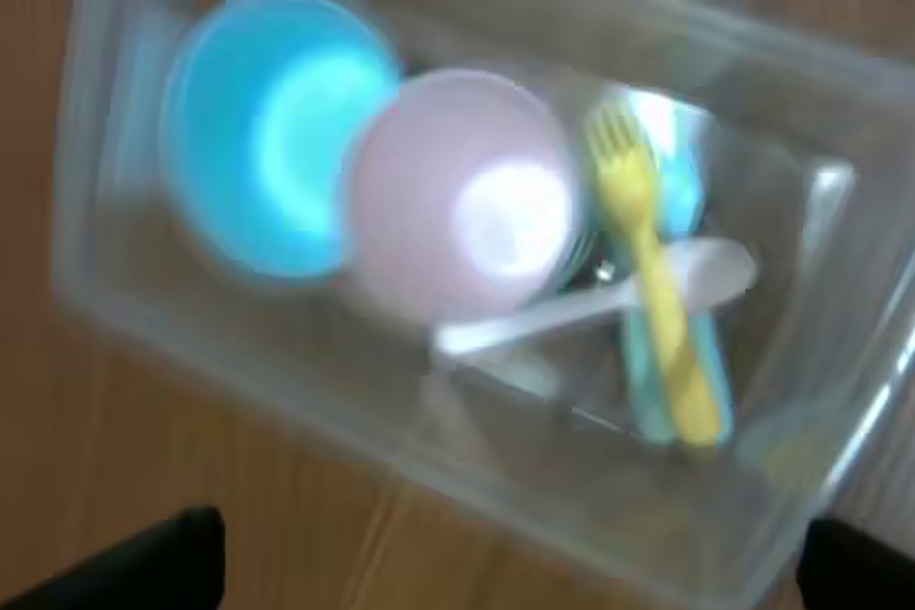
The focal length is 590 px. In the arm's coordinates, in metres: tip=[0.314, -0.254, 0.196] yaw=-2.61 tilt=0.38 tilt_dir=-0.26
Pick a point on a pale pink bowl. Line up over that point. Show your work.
Pale pink bowl: pixel (470, 199)
Where the gripper would land: (629, 321)
Error right in the picture: about -0.035 m
Error up in the picture: about 0.055 m
Picture right, in the arm's axes = (cos(yaw), sin(yaw)) = (cos(-2.61), sin(-2.61)) = (-0.862, -0.507)
Picture up, in the arm's axes = (-sin(yaw), cos(yaw)) = (0.507, -0.862)
Move = error right * picture right + error up * picture up = -0.035 * (-0.862, -0.507) + 0.055 * (0.507, -0.862) = (0.058, -0.030) m
New position = tip + move = (0.314, -0.254) + (0.058, -0.030) = (0.372, -0.284) m
Distance to move = sqrt(0.058^2 + (-0.030)^2) = 0.065 m
Lined up already (within 0.02 m)? 0.065 >= 0.02, so no
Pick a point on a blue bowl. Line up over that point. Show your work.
Blue bowl: pixel (271, 134)
Where the gripper would land: (629, 321)
Error right in the picture: about -0.184 m
Error up in the picture: about 0.092 m
Picture right, in the arm's axes = (cos(yaw), sin(yaw)) = (cos(-2.61), sin(-2.61)) = (-0.862, -0.507)
Picture up, in the arm's axes = (-sin(yaw), cos(yaw)) = (0.507, -0.862)
Move = error right * picture right + error up * picture up = -0.184 * (-0.862, -0.507) + 0.092 * (0.507, -0.862) = (0.205, 0.014) m
New position = tip + move = (0.314, -0.254) + (0.205, 0.014) = (0.519, -0.240) m
Distance to move = sqrt(0.205^2 + 0.014^2) = 0.205 m
Lined up already (within 0.02 m)? 0.205 >= 0.02, so no
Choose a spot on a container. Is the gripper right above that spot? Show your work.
Container: pixel (892, 271)
Where the gripper would land: (629, 321)
Error right in the picture: about 0.113 m
Error up in the picture: about 0.029 m
Picture right, in the arm's axes = (cos(yaw), sin(yaw)) = (cos(-2.61), sin(-2.61)) = (-0.862, -0.507)
Picture up, in the arm's axes = (-sin(yaw), cos(yaw)) = (0.507, -0.862)
Move = error right * picture right + error up * picture up = 0.113 * (-0.862, -0.507) + 0.029 * (0.507, -0.862) = (-0.083, -0.082) m
New position = tip + move = (0.314, -0.254) + (-0.083, -0.082) = (0.231, -0.336) m
Distance to move = sqrt((-0.083)^2 + (-0.082)^2) = 0.117 m
Lined up (within 0.02 m)? 0.117 >= 0.02, so no
